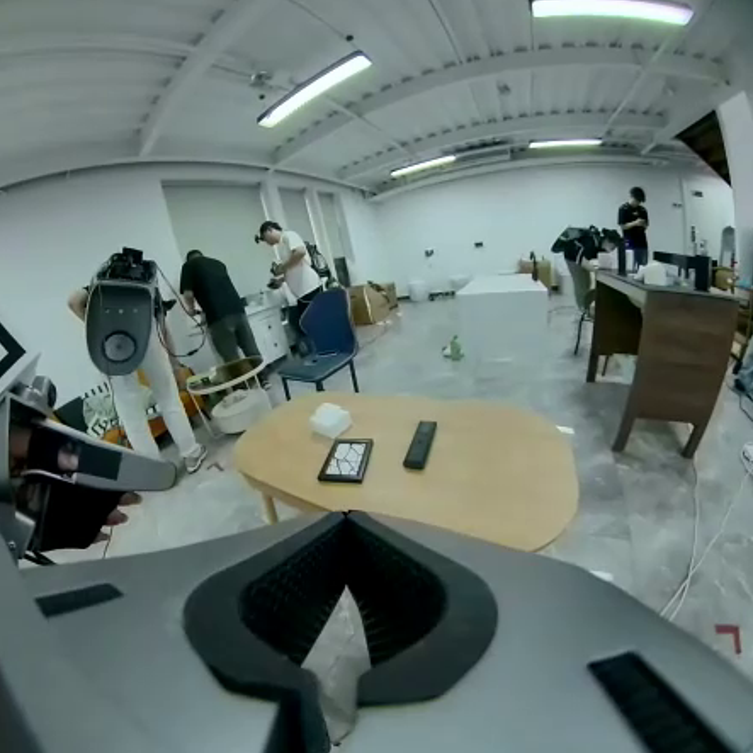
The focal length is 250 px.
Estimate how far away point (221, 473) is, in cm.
140.4
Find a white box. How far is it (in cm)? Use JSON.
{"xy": [330, 418], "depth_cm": 74.6}
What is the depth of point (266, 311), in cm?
291.1
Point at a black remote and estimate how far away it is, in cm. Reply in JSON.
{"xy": [420, 447], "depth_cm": 59.8}
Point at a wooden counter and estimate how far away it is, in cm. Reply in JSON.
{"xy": [500, 473], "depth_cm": 48.4}
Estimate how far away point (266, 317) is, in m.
2.923
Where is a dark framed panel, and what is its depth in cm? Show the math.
Position in the image: (349, 461)
Edge pixels: (324, 459), (367, 461)
Apparent size = √((367 − 324)² + (461 − 459)²) = 43 px
Real size ≈ 11.3 cm
Distance from the camera = focal length × real size / apparent size = 250 × 11.3 / 43 = 65.7 cm
